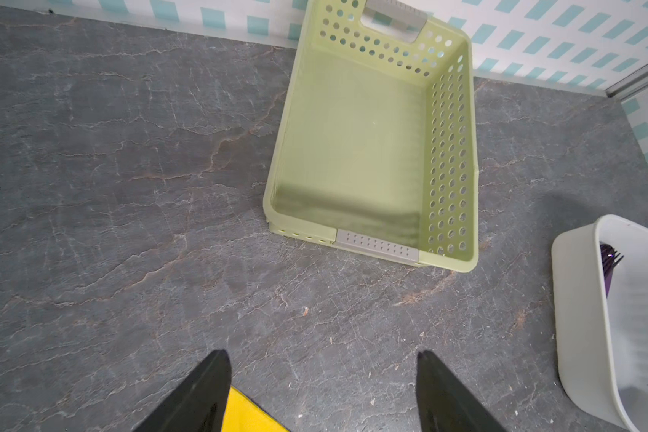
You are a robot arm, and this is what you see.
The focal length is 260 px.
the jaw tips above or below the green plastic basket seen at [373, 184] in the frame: below
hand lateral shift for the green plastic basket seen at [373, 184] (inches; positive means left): -3
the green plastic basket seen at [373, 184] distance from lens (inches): 13
